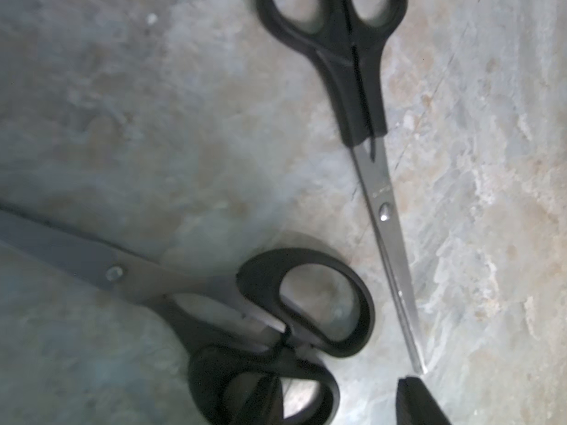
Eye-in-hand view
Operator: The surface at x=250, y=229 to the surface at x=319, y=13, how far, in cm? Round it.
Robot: 7 cm
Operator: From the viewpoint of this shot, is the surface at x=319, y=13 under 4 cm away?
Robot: No
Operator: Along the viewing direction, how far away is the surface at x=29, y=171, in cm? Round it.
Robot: 8 cm
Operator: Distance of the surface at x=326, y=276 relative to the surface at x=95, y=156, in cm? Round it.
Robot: 7 cm
